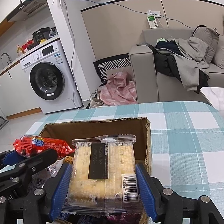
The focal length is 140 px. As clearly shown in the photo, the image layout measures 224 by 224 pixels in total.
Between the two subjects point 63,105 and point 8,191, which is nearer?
point 8,191

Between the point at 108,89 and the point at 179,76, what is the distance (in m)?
1.075

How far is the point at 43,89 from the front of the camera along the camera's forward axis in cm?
173.1

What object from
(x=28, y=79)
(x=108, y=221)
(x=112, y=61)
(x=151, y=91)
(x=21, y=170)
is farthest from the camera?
(x=112, y=61)

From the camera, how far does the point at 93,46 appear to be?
7.000 ft

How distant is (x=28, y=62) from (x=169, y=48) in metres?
1.817

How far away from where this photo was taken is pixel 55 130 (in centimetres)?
27.1

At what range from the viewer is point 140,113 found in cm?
43.9

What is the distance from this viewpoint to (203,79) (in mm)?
1048

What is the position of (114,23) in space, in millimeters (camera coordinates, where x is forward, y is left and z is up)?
(1900, -67, 1471)

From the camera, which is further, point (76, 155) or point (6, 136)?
point (6, 136)

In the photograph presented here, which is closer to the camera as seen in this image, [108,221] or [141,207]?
[141,207]

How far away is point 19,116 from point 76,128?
2886 millimetres

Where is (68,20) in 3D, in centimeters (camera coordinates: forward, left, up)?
(132.0, 50.0, 115.5)

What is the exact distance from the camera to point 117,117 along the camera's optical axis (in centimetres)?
44.7

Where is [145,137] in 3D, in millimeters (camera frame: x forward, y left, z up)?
(226, -59, -43)

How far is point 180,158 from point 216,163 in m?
0.090

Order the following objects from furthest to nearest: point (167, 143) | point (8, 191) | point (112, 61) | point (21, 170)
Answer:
point (112, 61) → point (167, 143) → point (21, 170) → point (8, 191)

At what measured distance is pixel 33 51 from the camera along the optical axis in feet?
5.007

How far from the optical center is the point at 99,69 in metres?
2.214

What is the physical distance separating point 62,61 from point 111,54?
970 millimetres

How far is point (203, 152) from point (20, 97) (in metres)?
2.686

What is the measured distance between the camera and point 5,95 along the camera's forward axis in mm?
2153
